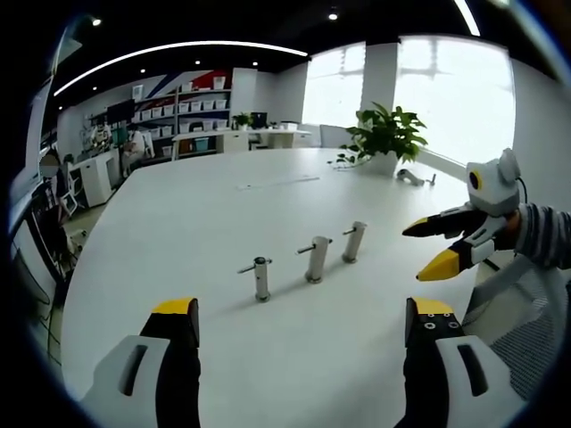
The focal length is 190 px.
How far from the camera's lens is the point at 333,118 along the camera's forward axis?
345.2 centimetres

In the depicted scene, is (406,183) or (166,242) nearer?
(166,242)

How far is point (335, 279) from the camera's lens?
25.4cm

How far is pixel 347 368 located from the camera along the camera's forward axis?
140 mm

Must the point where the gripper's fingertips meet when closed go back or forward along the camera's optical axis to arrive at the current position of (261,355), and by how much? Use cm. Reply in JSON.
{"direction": "forward", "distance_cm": 3.4}

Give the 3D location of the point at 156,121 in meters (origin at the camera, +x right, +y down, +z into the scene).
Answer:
(-3.631, -2.485, 3.363)

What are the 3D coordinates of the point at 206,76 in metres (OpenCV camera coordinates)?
(-2.613, -4.064, 3.789)

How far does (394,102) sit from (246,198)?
2.867 metres

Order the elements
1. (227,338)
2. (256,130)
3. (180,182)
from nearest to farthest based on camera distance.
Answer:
(227,338)
(180,182)
(256,130)

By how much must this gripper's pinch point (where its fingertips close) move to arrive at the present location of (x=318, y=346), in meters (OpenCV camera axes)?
(0.017, 0.075, 0.048)

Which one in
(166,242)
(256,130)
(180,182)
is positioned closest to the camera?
(166,242)

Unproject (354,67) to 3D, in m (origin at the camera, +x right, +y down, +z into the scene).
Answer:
(1.078, -2.878, 2.630)

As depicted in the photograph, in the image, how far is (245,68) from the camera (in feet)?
13.567

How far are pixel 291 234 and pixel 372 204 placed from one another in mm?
282

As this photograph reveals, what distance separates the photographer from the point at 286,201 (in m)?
0.463

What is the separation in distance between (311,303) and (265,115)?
397.6 cm

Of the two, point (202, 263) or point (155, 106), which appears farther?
point (155, 106)

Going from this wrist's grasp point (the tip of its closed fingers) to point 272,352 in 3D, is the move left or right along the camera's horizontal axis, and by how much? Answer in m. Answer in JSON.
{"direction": "left", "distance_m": 0.029}

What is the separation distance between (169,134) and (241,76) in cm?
264.2

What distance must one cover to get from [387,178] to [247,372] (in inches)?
34.43

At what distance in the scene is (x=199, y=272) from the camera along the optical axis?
236 millimetres

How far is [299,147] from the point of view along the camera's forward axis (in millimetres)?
3282

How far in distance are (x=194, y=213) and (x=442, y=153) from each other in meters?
2.735

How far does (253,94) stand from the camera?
4.624 m

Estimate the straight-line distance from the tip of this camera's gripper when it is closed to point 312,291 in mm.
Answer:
123

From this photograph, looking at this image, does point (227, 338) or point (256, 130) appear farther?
point (256, 130)

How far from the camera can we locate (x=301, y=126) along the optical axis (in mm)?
4256
